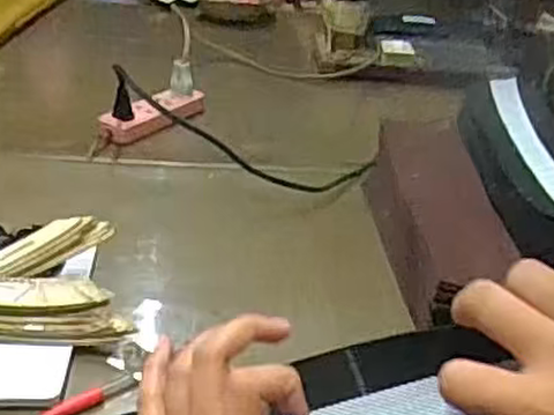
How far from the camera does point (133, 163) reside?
86.8cm

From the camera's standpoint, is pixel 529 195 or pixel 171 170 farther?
pixel 171 170

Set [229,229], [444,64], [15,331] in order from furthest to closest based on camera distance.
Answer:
[444,64] → [229,229] → [15,331]

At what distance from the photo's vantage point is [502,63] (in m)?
1.162

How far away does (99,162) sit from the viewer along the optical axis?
2.815ft

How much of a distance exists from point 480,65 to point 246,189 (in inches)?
20.40

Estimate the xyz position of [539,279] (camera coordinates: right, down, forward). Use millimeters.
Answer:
(103, 28, 313)

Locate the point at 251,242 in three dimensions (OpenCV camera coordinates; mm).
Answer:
(-24, 32, 743)

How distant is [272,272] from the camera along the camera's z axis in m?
0.707

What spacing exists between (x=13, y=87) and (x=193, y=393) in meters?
1.273

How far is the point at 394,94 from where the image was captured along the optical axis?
1.113 meters

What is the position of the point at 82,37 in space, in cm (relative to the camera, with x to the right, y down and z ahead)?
(-35.4, -30.9, 149.7)

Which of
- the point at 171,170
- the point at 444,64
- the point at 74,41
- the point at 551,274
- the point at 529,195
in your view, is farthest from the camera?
the point at 74,41

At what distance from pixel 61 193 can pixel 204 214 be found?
146mm

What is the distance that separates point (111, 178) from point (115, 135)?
107mm

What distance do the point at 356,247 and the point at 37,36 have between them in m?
0.993

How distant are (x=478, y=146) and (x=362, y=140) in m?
0.272

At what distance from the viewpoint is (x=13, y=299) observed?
23.27 inches

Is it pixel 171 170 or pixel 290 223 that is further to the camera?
pixel 171 170

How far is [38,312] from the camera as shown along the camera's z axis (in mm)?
595

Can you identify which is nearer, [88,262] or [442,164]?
[88,262]

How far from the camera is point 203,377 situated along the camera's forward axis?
13.98 inches

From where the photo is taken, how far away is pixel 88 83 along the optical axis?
1.488 meters
